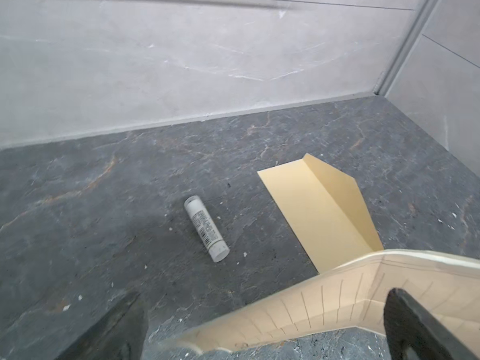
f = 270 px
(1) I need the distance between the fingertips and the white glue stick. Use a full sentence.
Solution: The white glue stick is located 28.9 centimeters from the end effector's fingertips.
